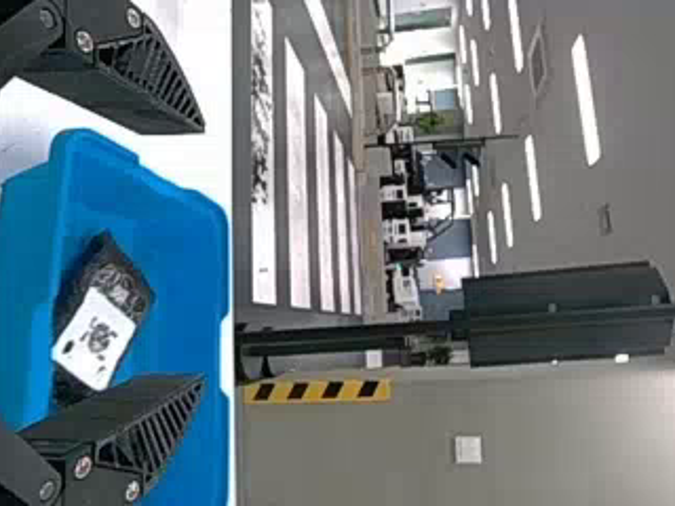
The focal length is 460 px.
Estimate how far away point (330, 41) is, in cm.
550.0
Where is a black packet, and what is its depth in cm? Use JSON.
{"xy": [104, 270], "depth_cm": 37.7}
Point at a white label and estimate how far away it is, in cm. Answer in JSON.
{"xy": [91, 344], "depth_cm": 35.0}
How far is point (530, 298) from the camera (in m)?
1.671
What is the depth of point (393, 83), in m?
8.608
